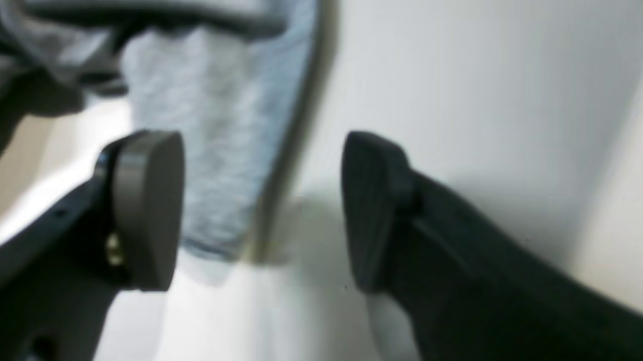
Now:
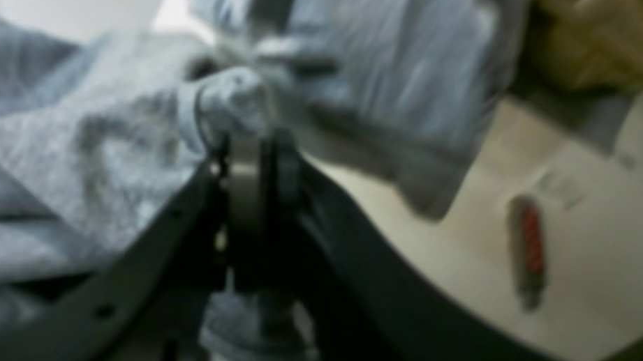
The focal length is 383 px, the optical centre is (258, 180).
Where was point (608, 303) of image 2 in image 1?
out of view
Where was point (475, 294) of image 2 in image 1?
out of view
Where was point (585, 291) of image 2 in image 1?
out of view
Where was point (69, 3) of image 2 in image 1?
[437, 127]
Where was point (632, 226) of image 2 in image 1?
out of view
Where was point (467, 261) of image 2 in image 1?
out of view
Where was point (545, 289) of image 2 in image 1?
out of view
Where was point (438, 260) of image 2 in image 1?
out of view
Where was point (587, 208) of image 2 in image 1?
out of view
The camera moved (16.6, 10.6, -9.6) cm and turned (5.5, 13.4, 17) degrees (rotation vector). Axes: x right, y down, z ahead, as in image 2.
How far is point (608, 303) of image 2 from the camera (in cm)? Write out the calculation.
Same point in image 1: out of view, so can't triangulate
Depth ≈ 23.4 cm
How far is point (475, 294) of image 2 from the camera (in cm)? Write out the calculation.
Same point in image 1: out of view, so can't triangulate
Depth ≈ 23.0 cm
